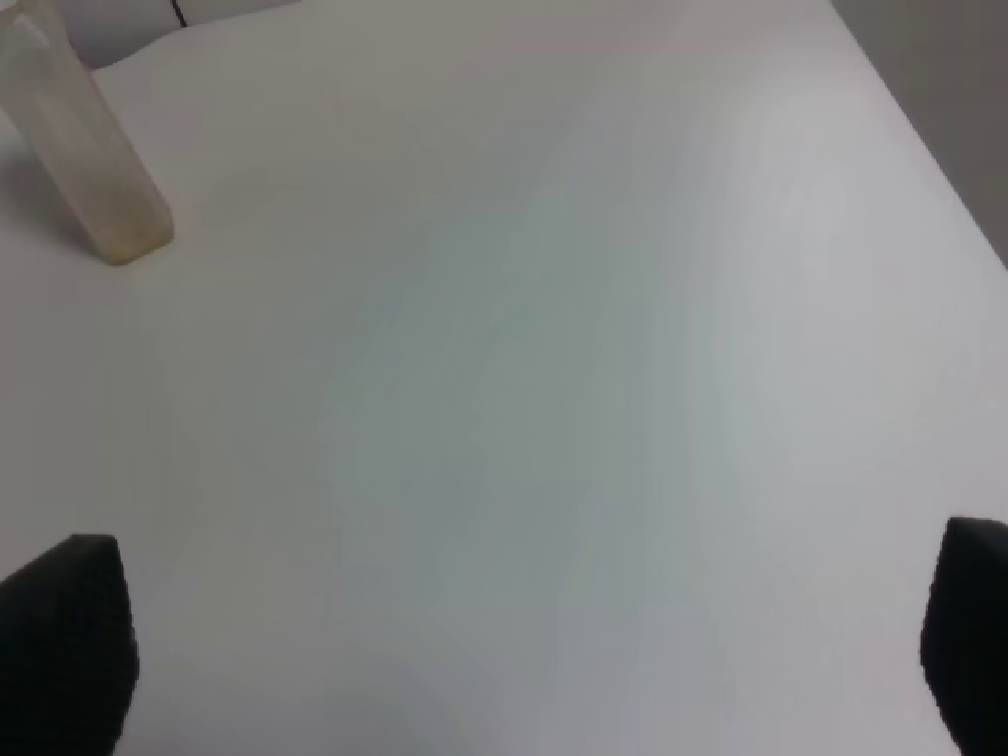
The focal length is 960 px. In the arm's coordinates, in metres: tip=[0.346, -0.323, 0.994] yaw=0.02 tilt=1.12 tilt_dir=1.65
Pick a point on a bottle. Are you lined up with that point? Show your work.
Bottle: pixel (85, 156)
Spot straight below the gripper: below the picture
Gap right in the picture ≈ -0.225 m
Gap up in the picture ≈ 0.355 m
Picture right, in the arm's axes = (cos(yaw), sin(yaw)) = (cos(0.02), sin(0.02)) = (1.000, 0.020)
Picture up, in the arm's axes = (-sin(yaw), cos(yaw)) = (-0.020, 1.000)
Move = gap right × picture right + gap up × picture up = -0.225 × (1.000, 0.020) + 0.355 × (-0.020, 1.000) = (-0.232, 0.350) m
Target = tip + move = (0.346, -0.323) + (-0.232, 0.350) = (0.114, 0.027) m
Length of the move = √((-0.232)² + 0.350²) = 0.420 m
Lined up (within 0.02 m)? 0.420 ≥ 0.02, so no
